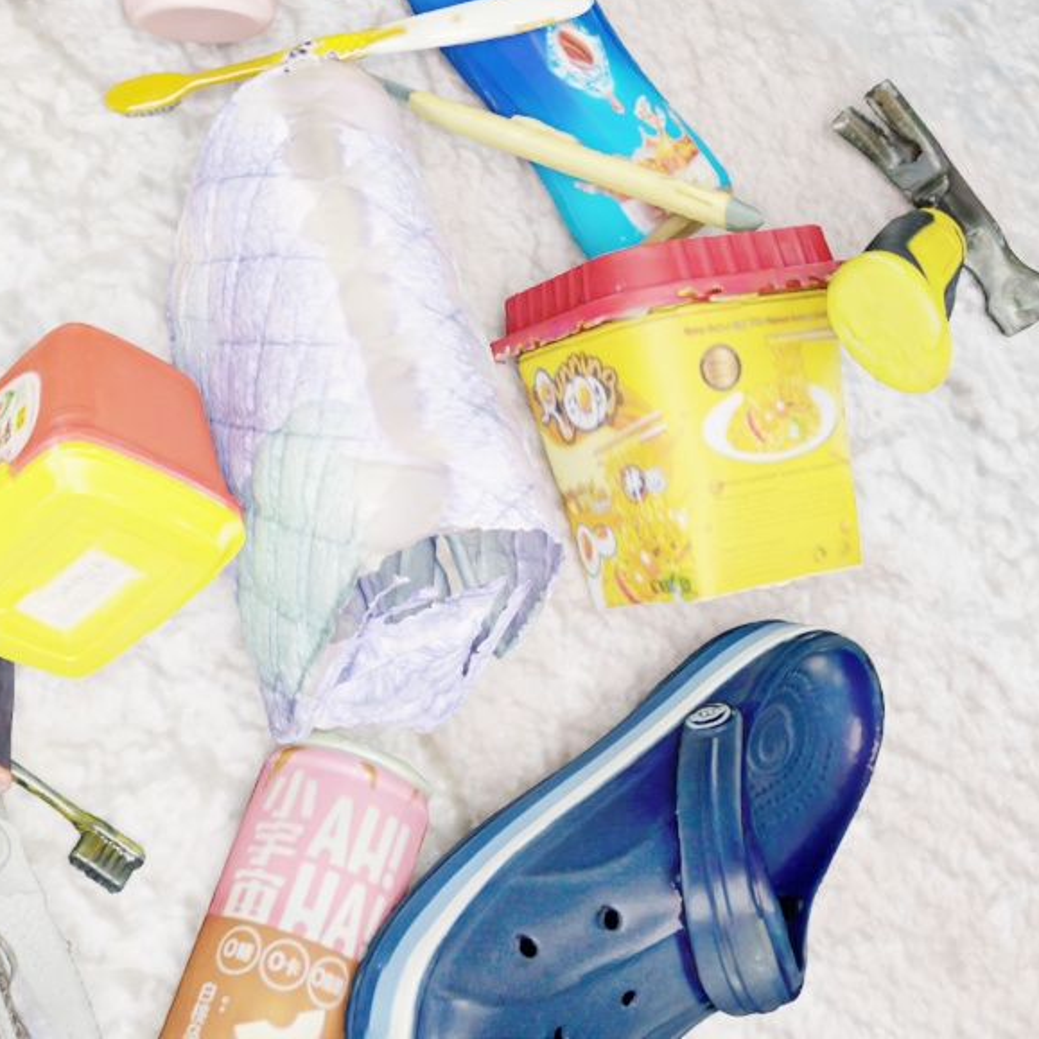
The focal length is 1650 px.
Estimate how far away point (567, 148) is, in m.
0.617
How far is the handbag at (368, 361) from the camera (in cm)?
52.2
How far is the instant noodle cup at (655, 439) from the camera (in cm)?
60.8
